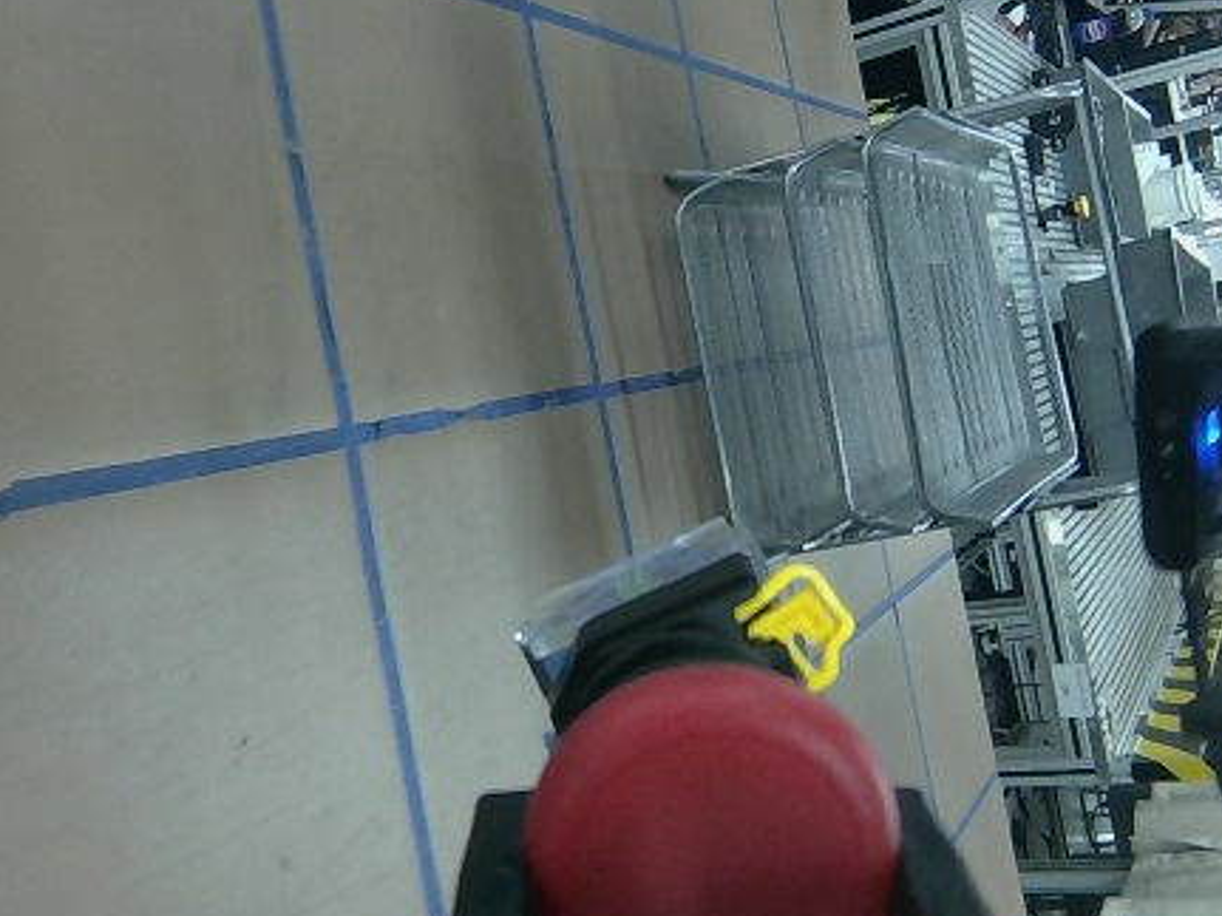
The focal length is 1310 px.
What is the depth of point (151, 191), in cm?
51.7
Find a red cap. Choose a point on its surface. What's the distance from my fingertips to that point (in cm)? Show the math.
Where the fingertips would meet: at (696, 868), depth ≈ 16.0 cm
Red cap: at (715, 838), depth ≈ 12.7 cm
Forward = object depth - fingertip depth = 12.7 - 16.0 = -3.3 cm
Right of the fingertips ≈ -0.1 cm
Down from the fingertips ≈ -1.5 cm
Straight-line distance = √(forward² + right² + down²) = √((-3.3)² + (-0.1)² + (-1.5)²) = 3.6 cm
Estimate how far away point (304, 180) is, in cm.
59.9
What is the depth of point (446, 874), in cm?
60.6
